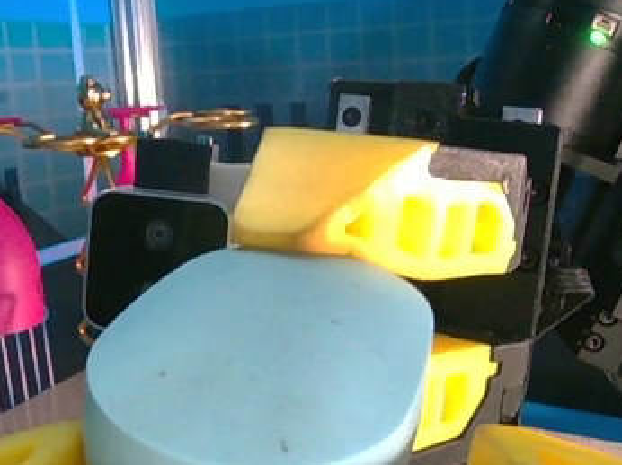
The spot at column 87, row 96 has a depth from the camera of 48 cm.
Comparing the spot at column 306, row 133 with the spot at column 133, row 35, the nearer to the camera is the spot at column 306, row 133.
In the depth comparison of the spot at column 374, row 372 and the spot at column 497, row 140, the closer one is the spot at column 374, row 372.
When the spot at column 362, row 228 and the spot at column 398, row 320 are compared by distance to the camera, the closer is the spot at column 398, row 320.
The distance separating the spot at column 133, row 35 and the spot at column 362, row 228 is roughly 76 cm.
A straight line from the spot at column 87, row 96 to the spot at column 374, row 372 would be 45 cm long.
